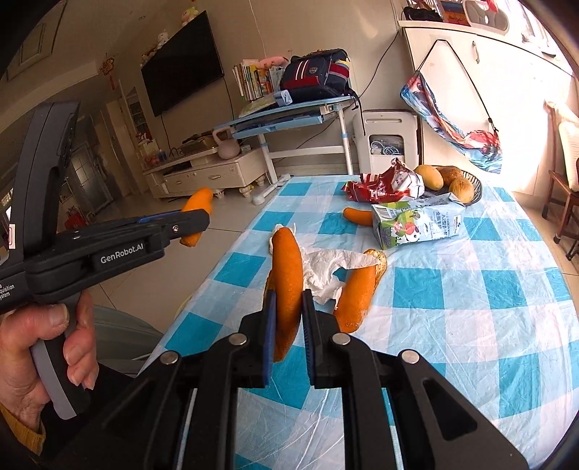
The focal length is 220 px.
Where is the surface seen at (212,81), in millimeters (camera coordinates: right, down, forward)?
(-644, -1353, 1415)

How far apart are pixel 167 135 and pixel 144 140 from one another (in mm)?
435

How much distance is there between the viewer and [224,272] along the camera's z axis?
29.0cm

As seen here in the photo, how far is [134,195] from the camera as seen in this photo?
3.194 m

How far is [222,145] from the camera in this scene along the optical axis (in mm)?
1437

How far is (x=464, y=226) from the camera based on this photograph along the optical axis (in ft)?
0.797

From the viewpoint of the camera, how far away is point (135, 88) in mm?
1870

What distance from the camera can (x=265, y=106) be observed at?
1072 mm

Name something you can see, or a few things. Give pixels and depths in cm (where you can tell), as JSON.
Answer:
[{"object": "red snack bag", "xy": [380, 188]}, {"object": "milk carton", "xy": [416, 224], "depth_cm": 23.1}, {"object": "fruit basket", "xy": [477, 188], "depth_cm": 26.5}, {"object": "crumpled white tissue", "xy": [326, 268], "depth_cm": 23.3}]

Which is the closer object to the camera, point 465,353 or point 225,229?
point 465,353

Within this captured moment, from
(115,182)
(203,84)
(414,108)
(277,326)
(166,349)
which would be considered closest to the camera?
(277,326)

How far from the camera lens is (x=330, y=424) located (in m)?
0.120

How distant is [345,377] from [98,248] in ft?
0.366

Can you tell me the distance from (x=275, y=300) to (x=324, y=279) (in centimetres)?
12.8

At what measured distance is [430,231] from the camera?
9.10 inches

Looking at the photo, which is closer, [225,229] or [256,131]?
[256,131]

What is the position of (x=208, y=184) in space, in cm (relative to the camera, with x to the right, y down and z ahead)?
(-66.4, -47.6, 169.9)

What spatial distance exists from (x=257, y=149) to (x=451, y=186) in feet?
4.839
